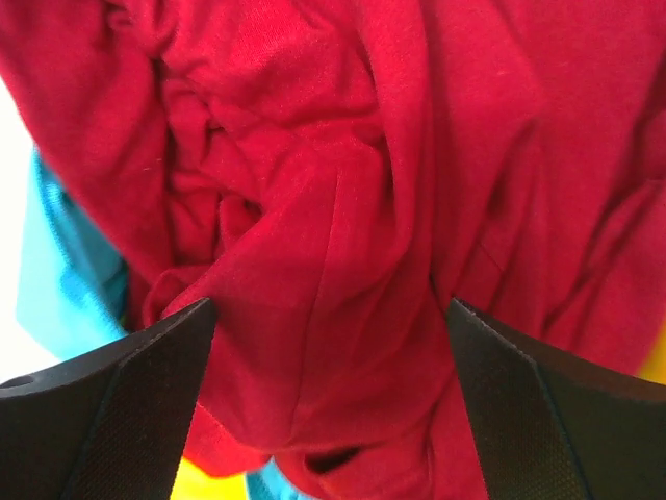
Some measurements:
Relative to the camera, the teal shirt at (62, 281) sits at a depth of 13.2 centimetres.
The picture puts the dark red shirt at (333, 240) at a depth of 13.4 centimetres.
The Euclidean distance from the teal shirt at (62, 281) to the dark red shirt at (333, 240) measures 8.9 centimetres.
